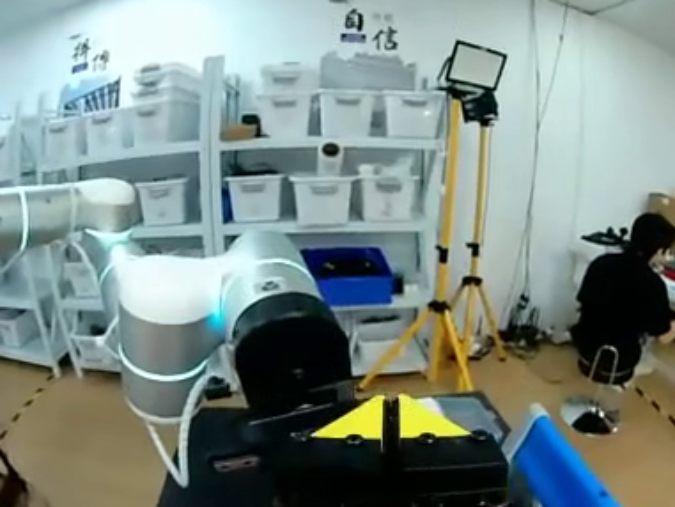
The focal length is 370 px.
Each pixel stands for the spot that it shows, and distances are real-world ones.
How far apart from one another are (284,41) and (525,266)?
227.1 centimetres

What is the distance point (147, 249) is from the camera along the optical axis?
207.9 centimetres

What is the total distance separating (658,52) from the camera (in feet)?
6.798

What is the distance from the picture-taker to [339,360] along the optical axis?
0.705 ft

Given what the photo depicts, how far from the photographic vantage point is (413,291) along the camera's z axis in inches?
80.27

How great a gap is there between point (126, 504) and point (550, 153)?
10.670ft

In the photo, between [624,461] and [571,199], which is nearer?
[624,461]

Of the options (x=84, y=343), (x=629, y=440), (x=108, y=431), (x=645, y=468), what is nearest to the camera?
(x=645, y=468)

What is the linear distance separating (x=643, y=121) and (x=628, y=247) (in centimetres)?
194.9

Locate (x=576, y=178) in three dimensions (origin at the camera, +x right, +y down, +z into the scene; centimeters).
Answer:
(177.2, -58.9, 235.5)

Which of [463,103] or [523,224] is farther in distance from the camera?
[523,224]

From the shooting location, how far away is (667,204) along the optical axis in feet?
6.964

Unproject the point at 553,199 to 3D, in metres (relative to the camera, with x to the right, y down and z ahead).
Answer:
(1.562, -0.411, 2.387)

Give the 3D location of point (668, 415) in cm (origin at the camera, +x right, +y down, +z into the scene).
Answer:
(188.9, 95.9, 137.5)

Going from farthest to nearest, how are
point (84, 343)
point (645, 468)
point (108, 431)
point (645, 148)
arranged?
point (645, 148)
point (84, 343)
point (108, 431)
point (645, 468)

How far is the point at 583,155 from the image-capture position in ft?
7.588

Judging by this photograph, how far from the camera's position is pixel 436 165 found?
2.121m

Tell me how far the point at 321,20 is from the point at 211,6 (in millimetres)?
758

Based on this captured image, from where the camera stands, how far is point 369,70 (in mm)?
2127

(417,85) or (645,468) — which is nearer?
(645,468)

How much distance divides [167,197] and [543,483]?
6.333 feet

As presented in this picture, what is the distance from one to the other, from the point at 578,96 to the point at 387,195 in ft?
5.986

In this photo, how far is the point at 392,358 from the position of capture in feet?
7.165
